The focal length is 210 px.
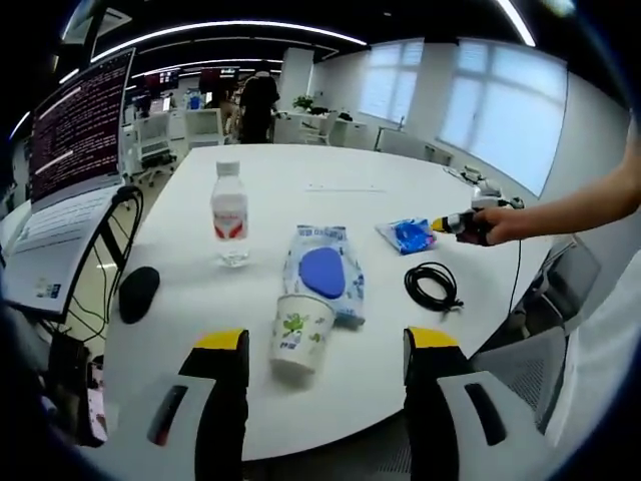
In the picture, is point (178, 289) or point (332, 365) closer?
point (332, 365)

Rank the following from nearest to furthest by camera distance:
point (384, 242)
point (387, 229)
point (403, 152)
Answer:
point (384, 242) < point (387, 229) < point (403, 152)

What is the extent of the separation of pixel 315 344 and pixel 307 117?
3.333 m

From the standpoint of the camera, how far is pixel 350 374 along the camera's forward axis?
218mm

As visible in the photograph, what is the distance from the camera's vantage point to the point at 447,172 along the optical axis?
1369mm

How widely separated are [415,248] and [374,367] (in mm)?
293

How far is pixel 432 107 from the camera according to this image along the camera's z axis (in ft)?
8.012

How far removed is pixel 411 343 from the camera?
89 mm

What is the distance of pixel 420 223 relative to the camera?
1.589 ft

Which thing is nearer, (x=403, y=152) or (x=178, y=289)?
(x=178, y=289)

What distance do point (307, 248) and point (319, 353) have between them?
20.3 centimetres

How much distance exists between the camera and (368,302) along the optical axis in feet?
1.044

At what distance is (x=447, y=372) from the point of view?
0.206 ft

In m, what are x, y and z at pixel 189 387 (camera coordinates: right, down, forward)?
(-0.051, 0.055, 0.051)

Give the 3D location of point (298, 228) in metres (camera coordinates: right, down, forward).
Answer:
(-0.055, -0.020, 0.411)

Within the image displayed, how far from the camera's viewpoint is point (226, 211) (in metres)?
0.262

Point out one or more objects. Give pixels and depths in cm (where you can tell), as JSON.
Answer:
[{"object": "clear water bottle", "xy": [229, 215]}, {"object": "paper cup", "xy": [300, 336], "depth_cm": 19.9}, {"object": "black computer mouse", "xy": [138, 294]}]

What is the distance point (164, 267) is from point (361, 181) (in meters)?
0.663
